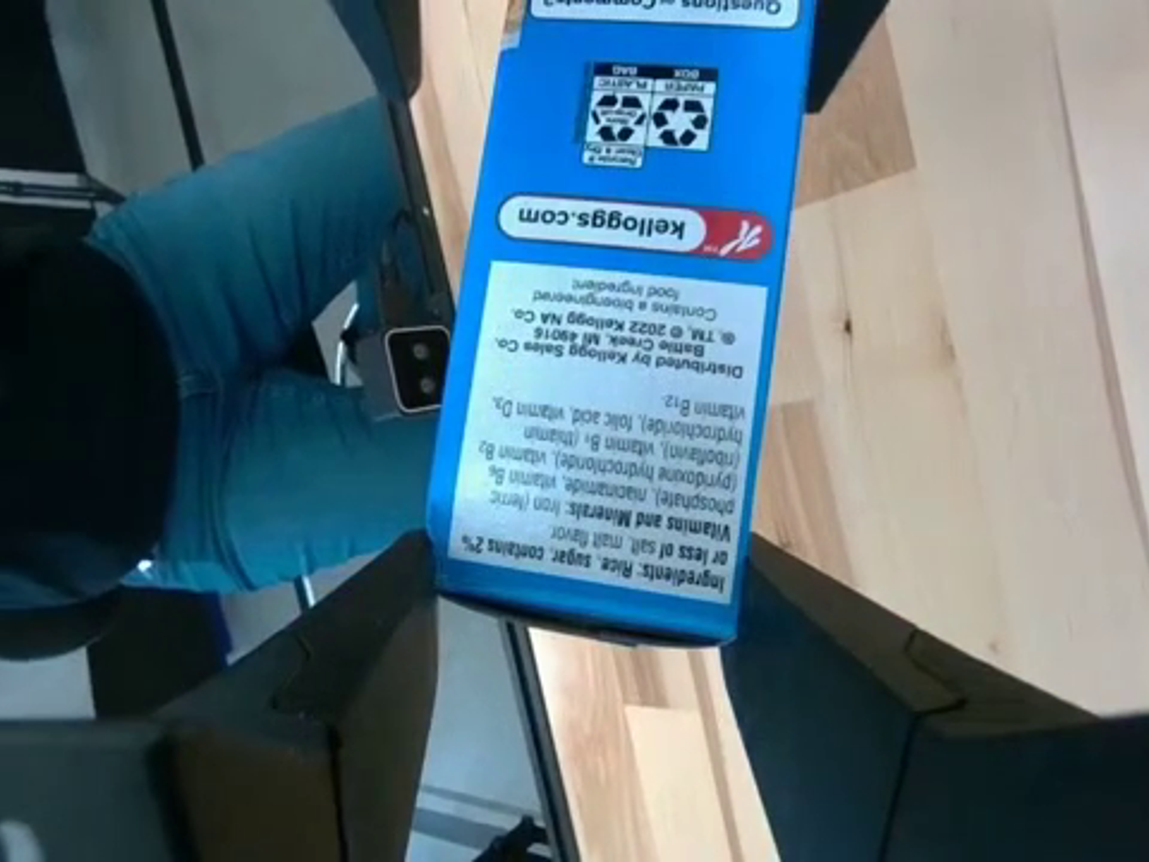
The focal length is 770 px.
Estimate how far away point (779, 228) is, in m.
0.099
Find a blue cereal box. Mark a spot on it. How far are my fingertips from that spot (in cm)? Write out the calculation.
Where the fingertips would meet: pixel (570, 568), depth ~ 10.9 cm
Blue cereal box: pixel (602, 415), depth ~ 9.9 cm
Ahead = object depth - fingertip depth = 9.9 - 10.9 = -1.0 cm
Right of the fingertips ~ 0.3 cm
Down from the fingertips ~ -2.1 cm
Total distance = sqrt(ahead**2 + right**2 + down**2) = sqrt((-1.0)**2 + 0.3**2 + (-2.1)**2) = 2.3 cm
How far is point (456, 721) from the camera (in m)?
1.889
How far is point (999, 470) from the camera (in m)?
0.271
